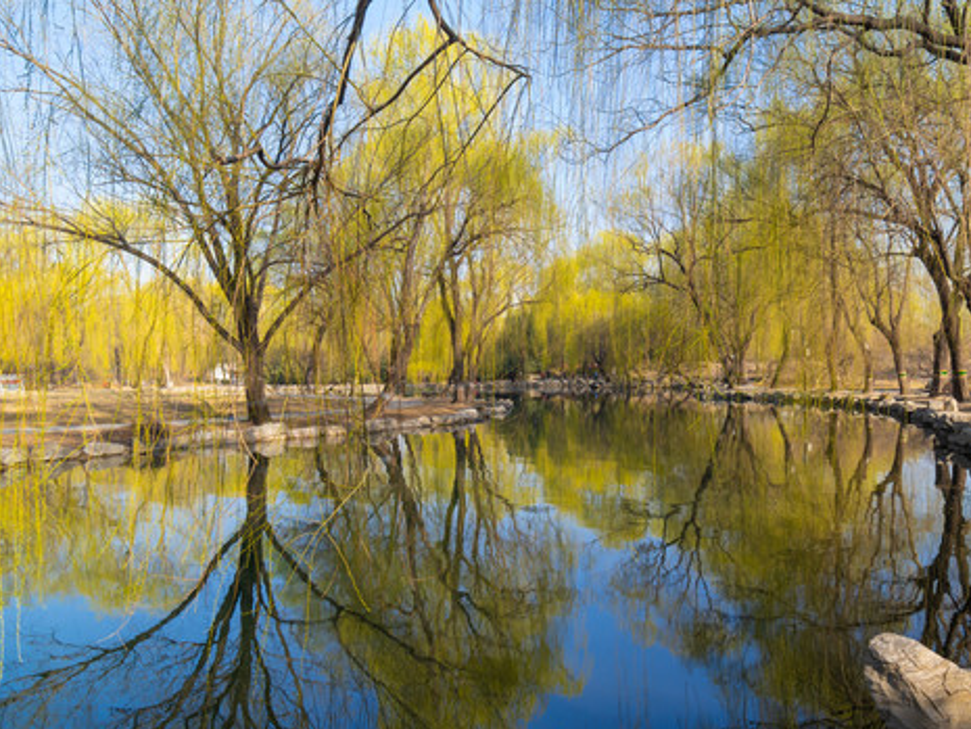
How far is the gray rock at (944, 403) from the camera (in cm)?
800.0
